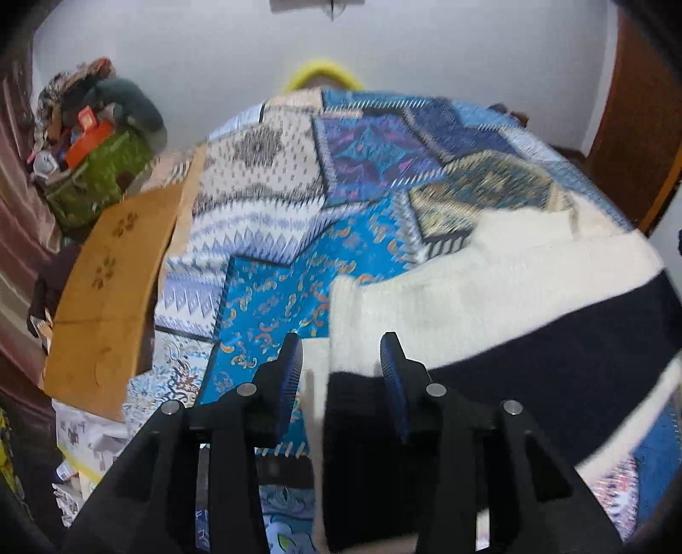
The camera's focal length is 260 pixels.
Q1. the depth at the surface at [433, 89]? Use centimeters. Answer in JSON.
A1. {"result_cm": 108.0}

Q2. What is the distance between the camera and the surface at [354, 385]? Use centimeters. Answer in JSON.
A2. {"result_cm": 13.9}

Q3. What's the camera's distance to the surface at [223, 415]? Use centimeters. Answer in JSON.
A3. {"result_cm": 6.7}

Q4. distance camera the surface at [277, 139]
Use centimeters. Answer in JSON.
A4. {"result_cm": 42.6}

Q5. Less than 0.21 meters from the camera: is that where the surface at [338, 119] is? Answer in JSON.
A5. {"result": false}

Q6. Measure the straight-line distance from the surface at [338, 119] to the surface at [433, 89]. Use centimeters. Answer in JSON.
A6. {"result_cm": 105.1}

